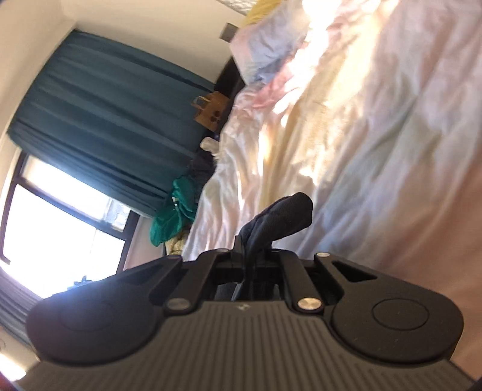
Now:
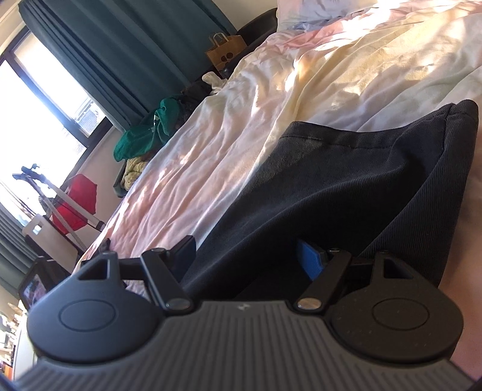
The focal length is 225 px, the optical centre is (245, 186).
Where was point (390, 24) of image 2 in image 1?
[330, 53]
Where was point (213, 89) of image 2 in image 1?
[213, 155]
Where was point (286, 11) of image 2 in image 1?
[242, 62]
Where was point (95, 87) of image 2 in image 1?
[111, 188]
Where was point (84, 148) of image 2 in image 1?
[123, 242]
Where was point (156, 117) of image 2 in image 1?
[175, 199]
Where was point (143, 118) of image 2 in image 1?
[164, 199]
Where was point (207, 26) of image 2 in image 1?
[186, 92]
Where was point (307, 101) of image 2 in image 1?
[275, 191]
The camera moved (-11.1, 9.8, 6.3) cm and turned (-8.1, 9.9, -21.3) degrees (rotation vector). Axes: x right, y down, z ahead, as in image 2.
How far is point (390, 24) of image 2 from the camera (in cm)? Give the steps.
In image 1: (330, 53)
Lens distortion: too large to triangulate
Depth ~ 31.9 cm
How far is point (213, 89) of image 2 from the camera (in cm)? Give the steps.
In image 1: (213, 155)
Lens distortion: too large to triangulate
Depth ~ 119.6 cm
